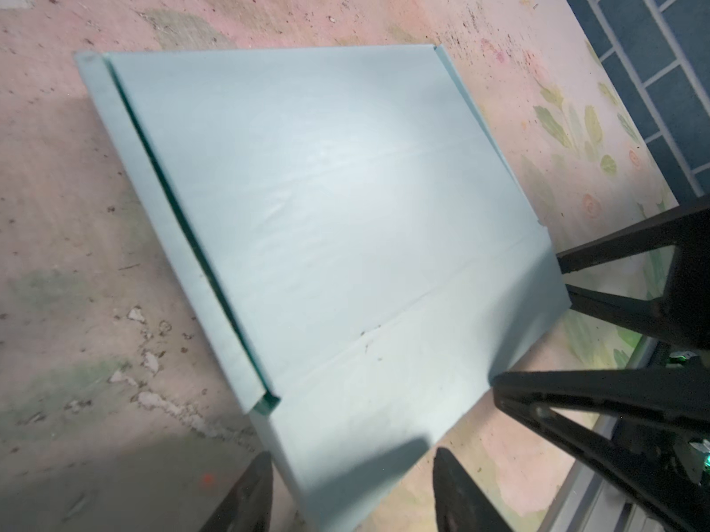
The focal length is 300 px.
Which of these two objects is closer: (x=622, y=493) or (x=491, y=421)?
(x=622, y=493)

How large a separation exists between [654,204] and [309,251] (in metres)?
0.446

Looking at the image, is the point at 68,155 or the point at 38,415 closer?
the point at 38,415

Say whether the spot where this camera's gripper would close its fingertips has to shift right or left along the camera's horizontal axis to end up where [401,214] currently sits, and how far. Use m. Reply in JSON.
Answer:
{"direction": "right", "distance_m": 0.020}

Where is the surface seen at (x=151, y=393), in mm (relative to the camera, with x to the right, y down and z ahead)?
(-70, 41, 98)

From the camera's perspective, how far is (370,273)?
0.102 metres

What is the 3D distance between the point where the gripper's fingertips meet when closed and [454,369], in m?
0.048

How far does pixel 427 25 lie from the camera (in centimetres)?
24.8

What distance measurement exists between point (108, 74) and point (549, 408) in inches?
6.74

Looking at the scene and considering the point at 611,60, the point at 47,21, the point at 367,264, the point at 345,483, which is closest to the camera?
the point at 345,483

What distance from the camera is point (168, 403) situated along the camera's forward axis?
99 mm

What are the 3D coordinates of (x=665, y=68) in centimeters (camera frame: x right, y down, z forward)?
(39.9, -23.6, 41.3)

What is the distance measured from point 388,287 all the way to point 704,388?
3.31 inches

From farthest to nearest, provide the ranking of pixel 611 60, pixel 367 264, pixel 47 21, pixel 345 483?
pixel 611 60 > pixel 47 21 > pixel 367 264 > pixel 345 483

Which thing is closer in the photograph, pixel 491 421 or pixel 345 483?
pixel 345 483

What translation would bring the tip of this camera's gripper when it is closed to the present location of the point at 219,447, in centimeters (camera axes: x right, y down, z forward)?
(-4.6, 0.3, 1.2)

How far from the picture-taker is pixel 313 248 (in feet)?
0.310

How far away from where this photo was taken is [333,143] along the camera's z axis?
4.50 inches

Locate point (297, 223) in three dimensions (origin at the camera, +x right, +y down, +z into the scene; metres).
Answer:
(-0.018, -0.012, 0.095)

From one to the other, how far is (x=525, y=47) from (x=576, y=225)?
0.596ft

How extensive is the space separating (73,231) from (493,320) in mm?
161

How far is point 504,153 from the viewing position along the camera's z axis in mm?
244

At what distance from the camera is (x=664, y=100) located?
0.421 m

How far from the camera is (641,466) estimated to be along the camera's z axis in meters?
0.094

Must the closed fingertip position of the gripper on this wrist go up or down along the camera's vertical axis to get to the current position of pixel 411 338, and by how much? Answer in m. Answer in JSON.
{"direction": "up", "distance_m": 0.034}

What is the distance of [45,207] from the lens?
10.3 cm

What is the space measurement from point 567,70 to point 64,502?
1.615ft
